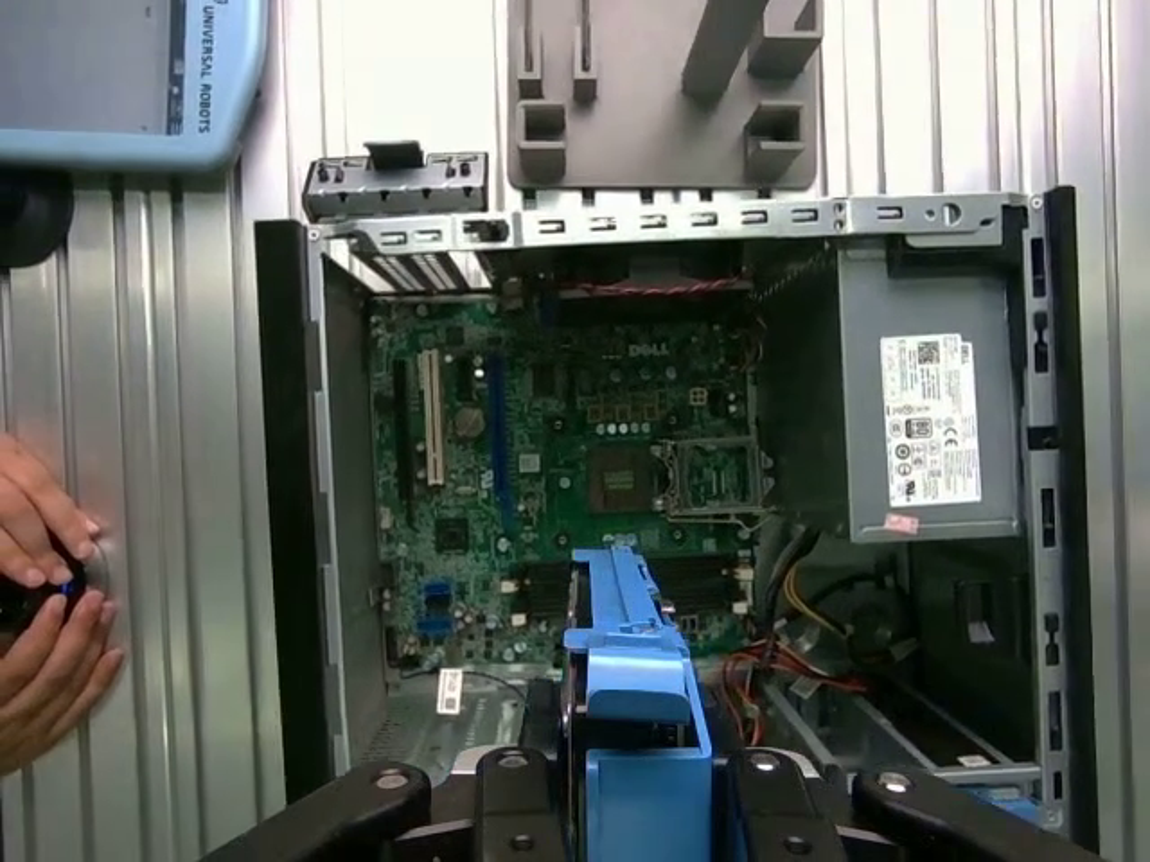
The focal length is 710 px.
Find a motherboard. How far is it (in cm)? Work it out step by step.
Position in the image: (545, 431)
Edges: (378, 485), (762, 475)
Apparent span = √((762 - 378)² + (485 - 475)²) = 384 px
Real span ≈ 24.4 cm
Depth = focal length × real span / apparent span = 710 × 24.4 / 384 = 45.1 cm
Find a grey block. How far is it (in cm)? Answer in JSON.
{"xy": [636, 133], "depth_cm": 47.1}
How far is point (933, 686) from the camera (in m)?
0.442
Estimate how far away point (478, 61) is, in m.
0.478
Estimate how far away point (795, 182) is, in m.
0.475
